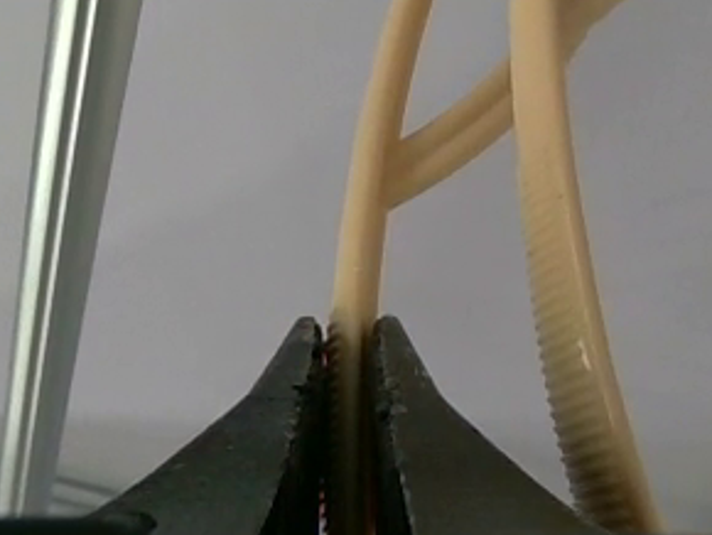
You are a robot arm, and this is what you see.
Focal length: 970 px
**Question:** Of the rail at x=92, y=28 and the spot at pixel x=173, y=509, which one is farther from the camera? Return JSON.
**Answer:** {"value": "rail at x=92, y=28"}

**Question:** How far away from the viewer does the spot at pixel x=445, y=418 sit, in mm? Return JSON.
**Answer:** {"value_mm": 105}

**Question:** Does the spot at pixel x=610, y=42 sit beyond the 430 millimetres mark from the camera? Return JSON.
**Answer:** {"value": true}

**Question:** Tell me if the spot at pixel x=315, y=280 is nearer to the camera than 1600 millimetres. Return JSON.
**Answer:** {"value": true}

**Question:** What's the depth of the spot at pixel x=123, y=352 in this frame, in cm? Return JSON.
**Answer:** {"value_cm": 84.3}

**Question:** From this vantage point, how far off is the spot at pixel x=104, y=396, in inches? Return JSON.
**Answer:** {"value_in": 34.8}

